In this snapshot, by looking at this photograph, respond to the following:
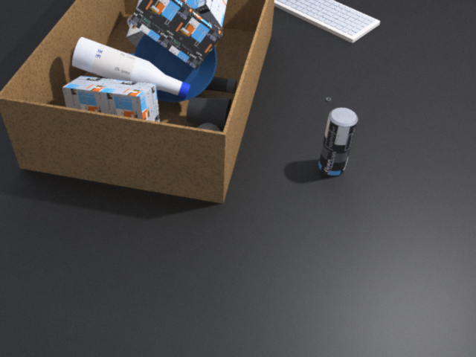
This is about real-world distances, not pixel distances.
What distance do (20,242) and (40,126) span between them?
0.667 ft

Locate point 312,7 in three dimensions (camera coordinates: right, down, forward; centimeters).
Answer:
(20.5, -47.1, 148.6)

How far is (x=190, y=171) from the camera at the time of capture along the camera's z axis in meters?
0.957

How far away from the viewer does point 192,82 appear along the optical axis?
3.732ft

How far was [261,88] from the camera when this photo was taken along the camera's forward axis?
1.251 meters

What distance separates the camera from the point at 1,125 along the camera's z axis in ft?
3.694

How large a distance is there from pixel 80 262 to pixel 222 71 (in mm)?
593

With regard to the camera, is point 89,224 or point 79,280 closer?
point 79,280

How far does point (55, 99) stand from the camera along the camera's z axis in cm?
112.8

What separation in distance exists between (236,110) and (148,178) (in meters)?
0.204

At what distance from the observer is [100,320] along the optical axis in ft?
2.716

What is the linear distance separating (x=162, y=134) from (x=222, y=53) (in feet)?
1.633

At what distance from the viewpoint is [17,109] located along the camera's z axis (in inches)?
36.61

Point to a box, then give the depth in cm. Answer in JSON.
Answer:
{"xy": [178, 29], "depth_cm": 106.8}

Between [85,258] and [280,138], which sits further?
[280,138]

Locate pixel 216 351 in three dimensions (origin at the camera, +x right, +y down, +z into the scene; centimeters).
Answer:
(-3.2, 25.6, 80.1)

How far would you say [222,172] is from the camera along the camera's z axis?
0.944 meters

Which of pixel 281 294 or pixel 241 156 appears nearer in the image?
pixel 281 294

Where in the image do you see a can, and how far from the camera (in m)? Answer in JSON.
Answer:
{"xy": [338, 140], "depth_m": 0.993}
